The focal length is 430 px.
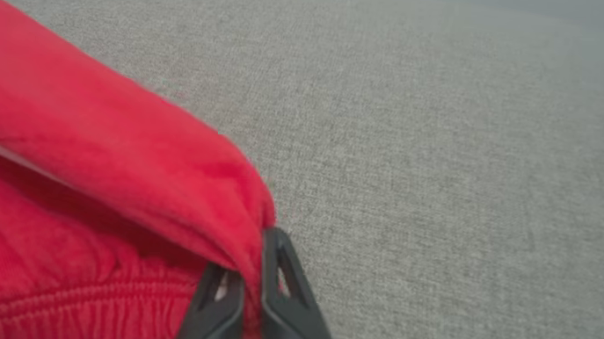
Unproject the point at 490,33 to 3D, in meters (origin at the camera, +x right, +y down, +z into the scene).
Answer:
(0.107, -0.078, 0.273)

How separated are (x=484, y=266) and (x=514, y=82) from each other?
12.1 cm

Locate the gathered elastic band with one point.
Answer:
[62,319]

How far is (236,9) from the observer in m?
0.262

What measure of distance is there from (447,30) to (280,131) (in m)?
0.147

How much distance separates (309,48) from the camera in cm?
23.0

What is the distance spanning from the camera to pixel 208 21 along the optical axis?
244mm

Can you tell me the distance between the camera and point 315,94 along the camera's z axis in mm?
198

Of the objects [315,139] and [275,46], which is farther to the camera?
[275,46]

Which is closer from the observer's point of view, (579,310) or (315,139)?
(579,310)

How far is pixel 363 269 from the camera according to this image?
133 mm

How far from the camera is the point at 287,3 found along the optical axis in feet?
0.912

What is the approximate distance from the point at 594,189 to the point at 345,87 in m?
0.103

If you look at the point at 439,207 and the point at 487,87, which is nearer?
the point at 439,207

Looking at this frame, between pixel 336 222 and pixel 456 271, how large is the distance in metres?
0.039

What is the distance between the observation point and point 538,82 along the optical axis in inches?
9.04

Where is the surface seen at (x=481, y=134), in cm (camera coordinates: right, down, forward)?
(7.2, -1.4, 18.9)

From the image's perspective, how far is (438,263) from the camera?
0.139 meters
